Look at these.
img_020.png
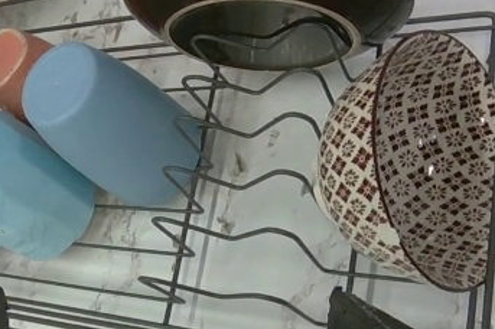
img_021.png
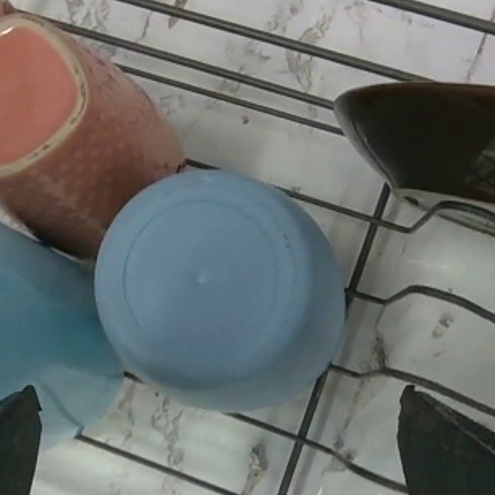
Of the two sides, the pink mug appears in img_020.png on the left.
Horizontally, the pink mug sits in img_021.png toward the left.
